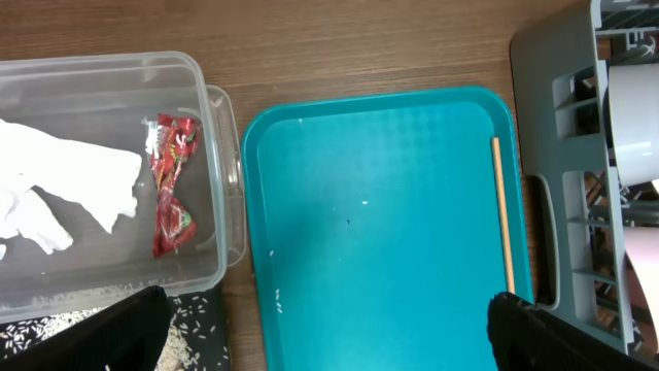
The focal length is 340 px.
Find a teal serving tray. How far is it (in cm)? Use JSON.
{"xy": [391, 227], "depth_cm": 37.3}
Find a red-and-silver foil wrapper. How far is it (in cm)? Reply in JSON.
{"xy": [169, 184], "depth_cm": 30.5}
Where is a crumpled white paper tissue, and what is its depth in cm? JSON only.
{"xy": [62, 191], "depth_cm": 30.8}
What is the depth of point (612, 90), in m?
0.29
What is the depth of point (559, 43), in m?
0.33
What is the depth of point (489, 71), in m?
0.39
